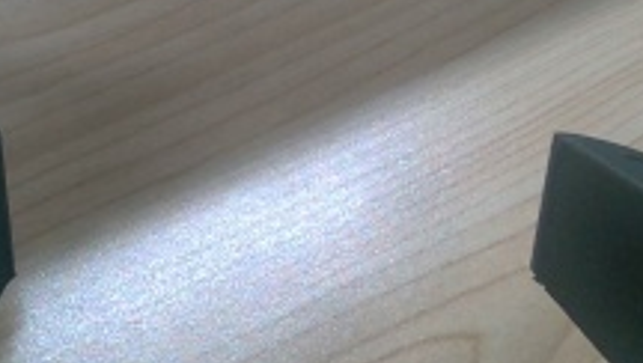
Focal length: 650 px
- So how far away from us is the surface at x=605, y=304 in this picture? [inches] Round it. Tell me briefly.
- The surface at x=605, y=304 sits 4 inches from the camera.
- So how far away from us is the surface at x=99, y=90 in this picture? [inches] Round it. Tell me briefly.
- The surface at x=99, y=90 sits 5 inches from the camera.
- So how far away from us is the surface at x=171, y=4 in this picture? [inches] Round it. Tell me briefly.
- The surface at x=171, y=4 sits 6 inches from the camera.
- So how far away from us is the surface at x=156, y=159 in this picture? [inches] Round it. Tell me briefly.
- The surface at x=156, y=159 sits 5 inches from the camera.
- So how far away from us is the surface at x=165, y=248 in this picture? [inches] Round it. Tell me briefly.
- The surface at x=165, y=248 sits 5 inches from the camera.
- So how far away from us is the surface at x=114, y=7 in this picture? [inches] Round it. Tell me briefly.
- The surface at x=114, y=7 sits 6 inches from the camera.
